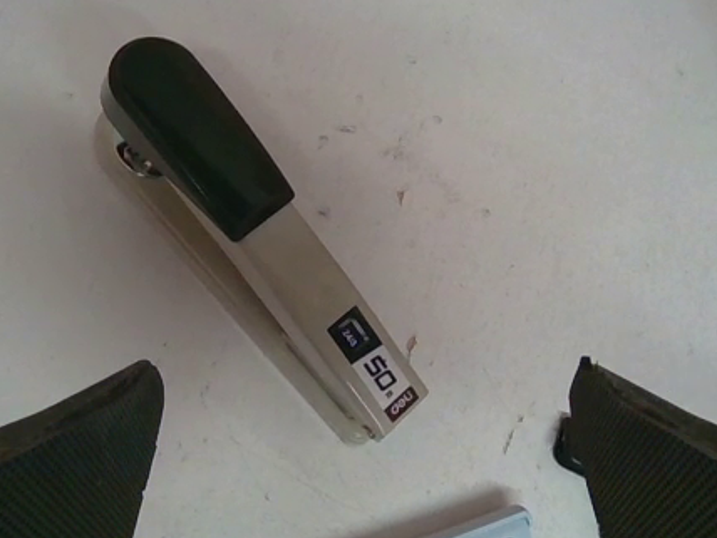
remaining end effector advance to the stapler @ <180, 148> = 7.4 centimetres
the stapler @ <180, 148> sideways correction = 5.4 centimetres to the left
